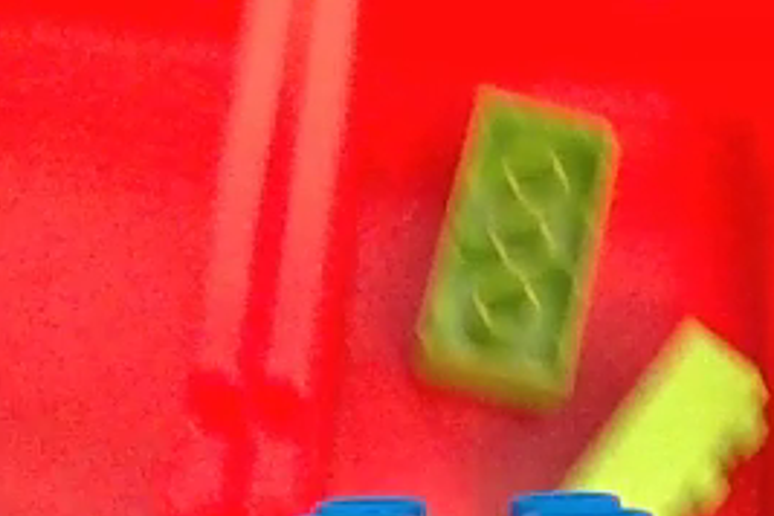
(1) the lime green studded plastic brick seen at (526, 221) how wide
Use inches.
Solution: The lime green studded plastic brick seen at (526, 221): about 1.3 in.
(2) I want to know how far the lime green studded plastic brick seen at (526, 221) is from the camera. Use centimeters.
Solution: That's 25.1 cm.
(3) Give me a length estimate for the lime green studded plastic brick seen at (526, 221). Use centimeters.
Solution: Approximately 6.7 cm.
